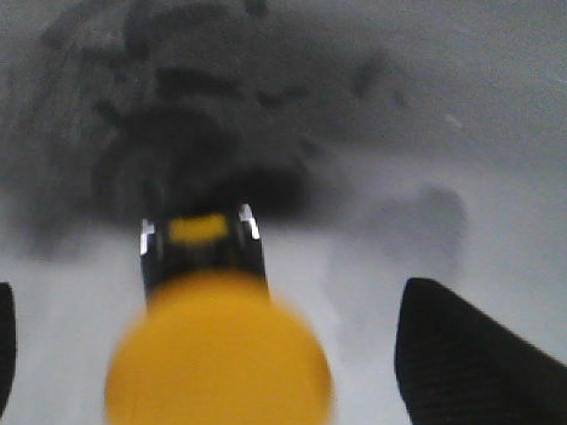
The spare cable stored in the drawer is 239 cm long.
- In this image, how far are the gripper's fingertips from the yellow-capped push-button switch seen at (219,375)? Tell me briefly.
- 0.017 metres away.
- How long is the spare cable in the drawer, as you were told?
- 239 cm
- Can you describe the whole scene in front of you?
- A blurry, rounded orange shape is at the bottom, with a black part that has a yellow patch and shiny sides just above it. Behind them is a grey surface with dark smudges and shadows across the upper area. Dark, out-of-focus shapes come in at the lower left and right edges.
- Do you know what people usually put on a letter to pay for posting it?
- A postage stamp
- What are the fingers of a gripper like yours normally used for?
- They are used to grasp and hold objects.
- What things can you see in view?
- A black part with a rounded orange end, dark edge shapes, a grey surface
